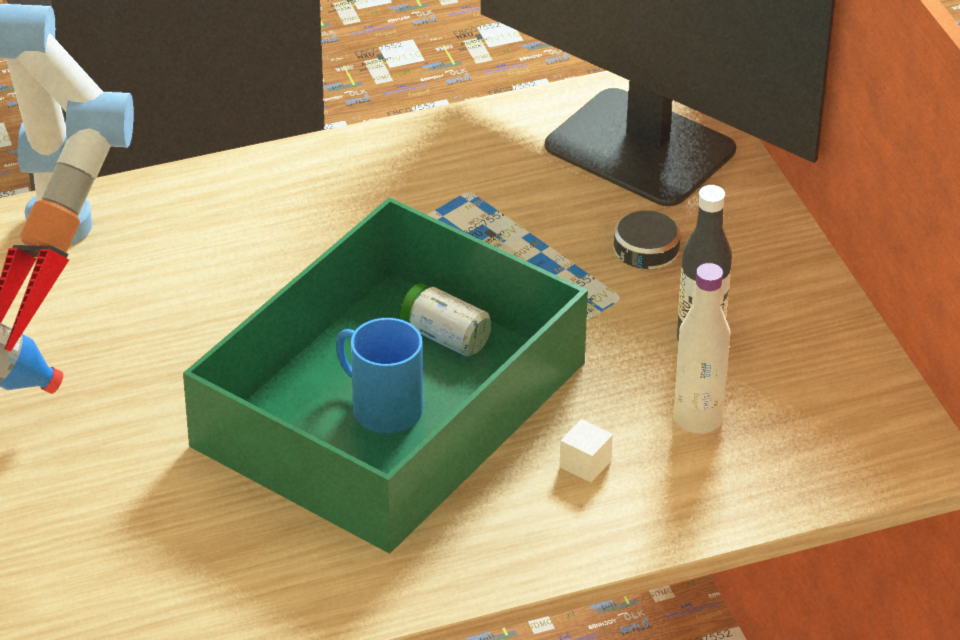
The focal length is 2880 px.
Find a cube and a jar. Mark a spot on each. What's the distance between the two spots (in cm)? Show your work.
Cube: at (586, 450), depth ≈ 337.3 cm
Jar: at (446, 319), depth ≈ 352.6 cm
Difference across the image ≈ 22.6 cm
Depth difference = 352.6 - 337.3 = 15.3 cm
Straight-line distance = √(difference across the image² + depth difference²) = √(22.6² + 15.3²) = 27.3 cm
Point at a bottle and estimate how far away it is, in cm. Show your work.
Pixel: (702, 357)
Edge pixels: (678, 346), (728, 350)
Span in the image = √((728 - 678)² + (350 - 346)²) = 50 px
True span ≈ 5.9 cm
Depth = focal length × true span / span in the image = 2880 × 5.9 / 50 = 339.8 cm
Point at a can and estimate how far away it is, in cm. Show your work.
Pixel: (647, 240)
Edge pixels: (614, 240), (679, 240)
Span in the image = 679 - 614 = 65 px
True span ≈ 8.3 cm
Depth = focal length × true span / span in the image = 2880 × 8.3 / 65 = 367.8 cm
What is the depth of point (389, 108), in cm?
538.6
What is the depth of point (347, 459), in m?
3.25
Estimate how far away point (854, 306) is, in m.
3.63
